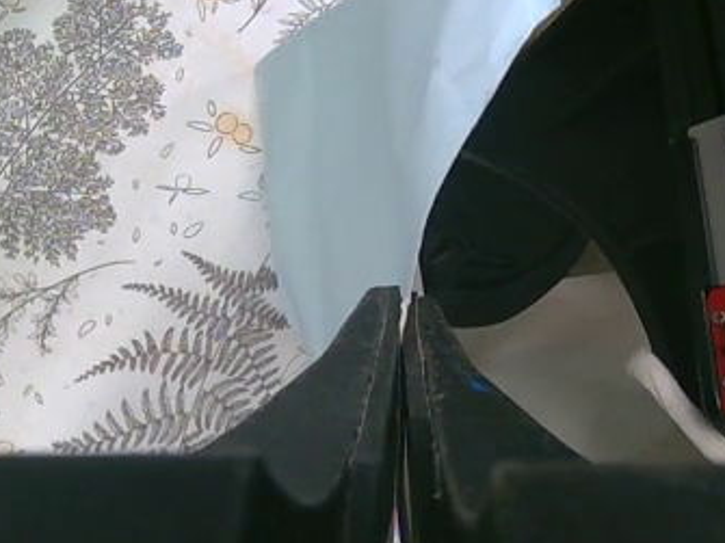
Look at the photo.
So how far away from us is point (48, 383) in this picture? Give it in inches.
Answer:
approximately 14.3in
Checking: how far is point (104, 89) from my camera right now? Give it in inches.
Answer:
approximately 14.0in
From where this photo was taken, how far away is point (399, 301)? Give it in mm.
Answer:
approximately 138mm
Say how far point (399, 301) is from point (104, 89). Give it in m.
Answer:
approximately 0.259m
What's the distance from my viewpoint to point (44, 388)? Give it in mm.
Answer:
approximately 362mm
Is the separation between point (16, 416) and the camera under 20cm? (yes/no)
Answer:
no
